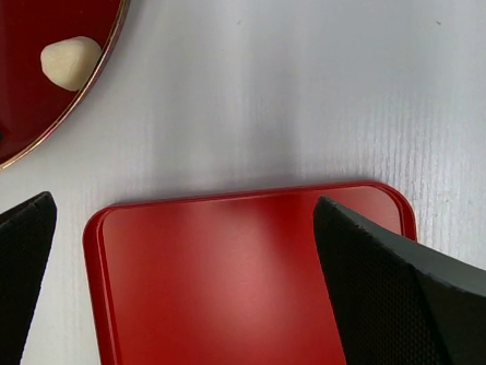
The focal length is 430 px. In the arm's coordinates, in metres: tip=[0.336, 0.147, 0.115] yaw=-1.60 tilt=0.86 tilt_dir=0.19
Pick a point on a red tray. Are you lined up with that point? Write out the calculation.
Red tray: pixel (214, 319)
Spot straight below the gripper: (227, 179)
Offset right in the picture ≈ -0.007 m
Offset up in the picture ≈ -0.084 m
Picture right, in the arm's axes = (cos(yaw), sin(yaw)) = (cos(-1.60), sin(-1.60)) = (-0.029, -1.000)
Picture up, in the arm's axes = (-sin(yaw), cos(yaw)) = (1.000, -0.029)
Move = offset right × picture right + offset up × picture up = -0.007 × (-0.029, -1.000) + (-0.084) × (1.000, -0.029) = (-0.084, 0.009) m
Goal = tip + move = (0.336, 0.147) + (-0.084, 0.009) = (0.252, 0.156) m
Distance to move = √((-0.084)² + 0.009²) = 0.084 m
Lined up (within 0.02 m)? 0.084 ≥ 0.02, so no
